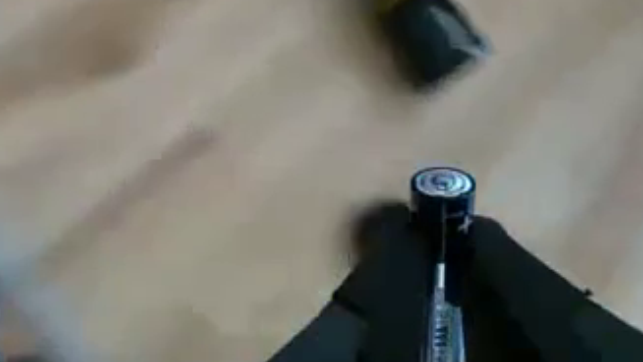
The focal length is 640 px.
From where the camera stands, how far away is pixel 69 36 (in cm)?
32.0

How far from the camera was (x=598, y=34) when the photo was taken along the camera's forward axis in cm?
47.2

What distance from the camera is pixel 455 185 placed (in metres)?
0.10

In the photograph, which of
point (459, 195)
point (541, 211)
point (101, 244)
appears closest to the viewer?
point (459, 195)

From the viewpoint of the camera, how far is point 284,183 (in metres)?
0.34

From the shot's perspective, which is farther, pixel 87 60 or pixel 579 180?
pixel 579 180

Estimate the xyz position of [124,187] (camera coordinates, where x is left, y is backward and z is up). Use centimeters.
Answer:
(9.1, -30.9, -0.3)

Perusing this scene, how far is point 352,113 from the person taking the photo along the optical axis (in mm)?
367

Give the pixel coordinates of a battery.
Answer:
[437, 264]

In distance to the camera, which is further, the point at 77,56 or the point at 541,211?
the point at 541,211

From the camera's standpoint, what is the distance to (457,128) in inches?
15.46

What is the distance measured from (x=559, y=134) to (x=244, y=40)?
0.22 metres

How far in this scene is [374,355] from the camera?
62mm

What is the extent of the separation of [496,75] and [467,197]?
0.34 meters

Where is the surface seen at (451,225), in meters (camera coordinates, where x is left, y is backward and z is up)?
(-0.020, -0.099, -0.007)

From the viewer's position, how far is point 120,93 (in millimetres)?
321

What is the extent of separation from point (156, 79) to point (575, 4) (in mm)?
326

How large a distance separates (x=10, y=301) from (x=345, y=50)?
0.707ft
